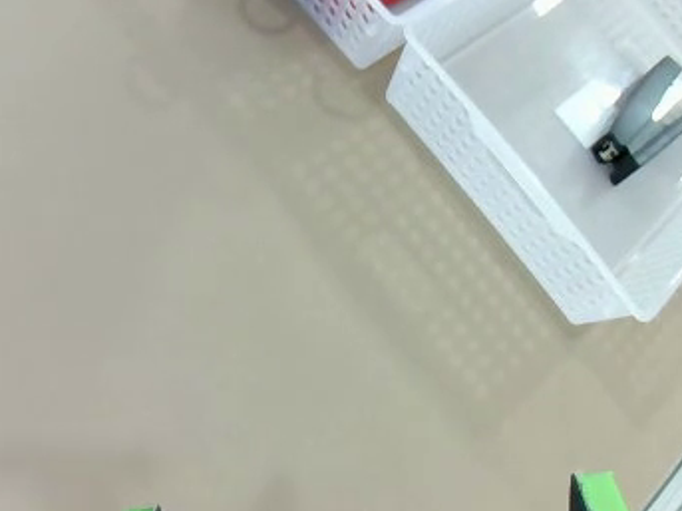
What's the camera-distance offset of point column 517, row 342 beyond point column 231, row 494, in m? 0.069 meters
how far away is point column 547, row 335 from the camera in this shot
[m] 0.441 meters
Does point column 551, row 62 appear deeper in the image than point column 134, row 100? yes
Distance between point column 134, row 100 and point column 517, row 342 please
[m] 0.276 meters
